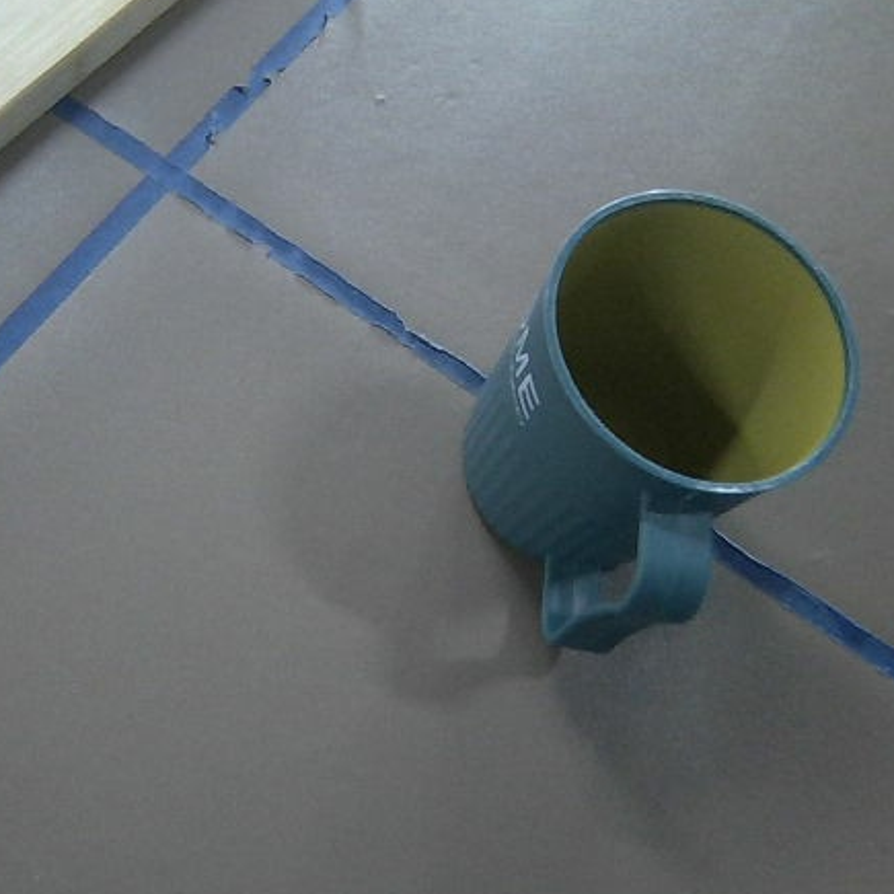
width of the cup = 0.068 meters
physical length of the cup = 0.115 meters
